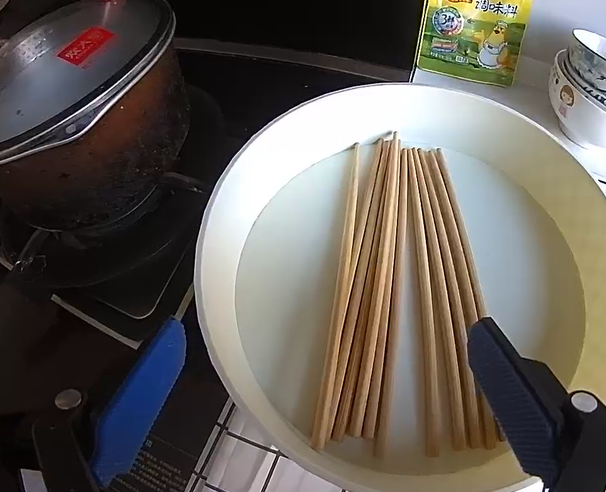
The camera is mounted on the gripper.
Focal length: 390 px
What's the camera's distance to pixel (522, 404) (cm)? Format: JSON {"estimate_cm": 7.1}
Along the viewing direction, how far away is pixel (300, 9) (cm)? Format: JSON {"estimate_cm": 37.2}
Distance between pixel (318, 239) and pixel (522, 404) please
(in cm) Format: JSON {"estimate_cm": 21.0}
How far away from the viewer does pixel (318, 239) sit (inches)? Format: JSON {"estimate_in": 10.8}
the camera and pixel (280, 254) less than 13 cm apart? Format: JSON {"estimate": false}
